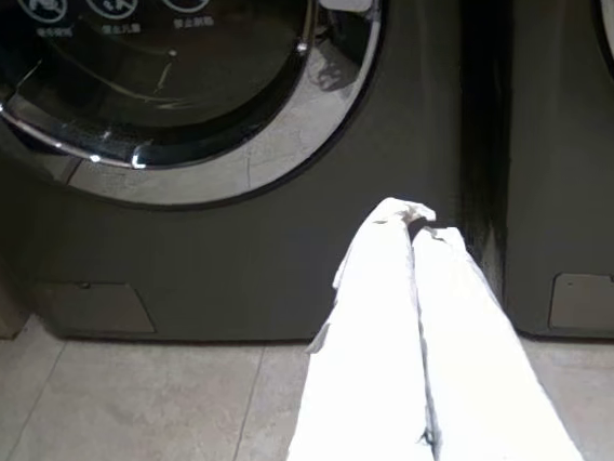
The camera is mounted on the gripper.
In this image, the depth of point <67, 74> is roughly 31.6 inches.
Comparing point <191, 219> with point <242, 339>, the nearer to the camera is point <191, 219>.
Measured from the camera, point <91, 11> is 29.4 inches away.
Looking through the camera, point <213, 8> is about 28.5 inches away.
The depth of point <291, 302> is 39.3 inches.
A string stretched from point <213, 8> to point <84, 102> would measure 8.1 inches.
